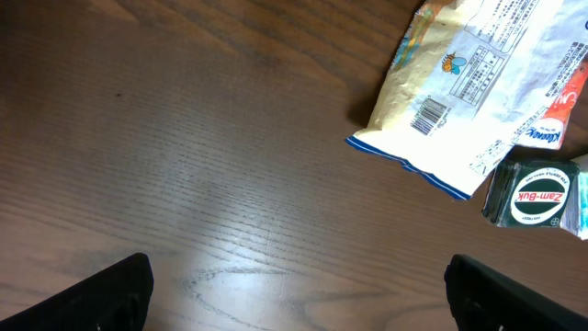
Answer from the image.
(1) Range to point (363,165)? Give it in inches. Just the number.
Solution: 10.4
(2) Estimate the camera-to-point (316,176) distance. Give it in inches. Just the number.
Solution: 10.4
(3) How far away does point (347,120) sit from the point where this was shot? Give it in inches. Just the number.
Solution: 9.9
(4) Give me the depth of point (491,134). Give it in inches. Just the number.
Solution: 8.3
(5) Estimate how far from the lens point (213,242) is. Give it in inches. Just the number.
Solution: 10.8
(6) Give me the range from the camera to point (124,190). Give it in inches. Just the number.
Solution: 9.9
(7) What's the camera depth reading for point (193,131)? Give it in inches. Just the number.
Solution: 9.5
